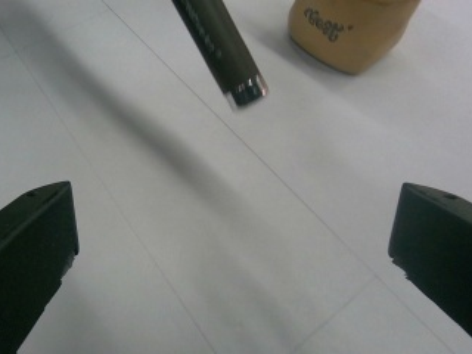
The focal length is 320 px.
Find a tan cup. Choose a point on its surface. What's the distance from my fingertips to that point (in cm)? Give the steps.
Where the fingertips would meet: at (228, 195), depth ≈ 11.2 cm
Tan cup: at (347, 31), depth ≈ 21.5 cm
Ahead = object depth − fingertip depth = 21.5 − 11.2 = 10.3 cm
Right of the fingertips ≈ 8.9 cm
Down from the fingertips ≈ -10.4 cm
Distance = √(ahead² + right² + down²) = √(10.3² + 8.9² + (-10.4)²) = 17.1 cm
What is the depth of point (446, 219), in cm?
6.6
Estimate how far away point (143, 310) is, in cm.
17.0
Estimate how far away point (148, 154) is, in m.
0.217
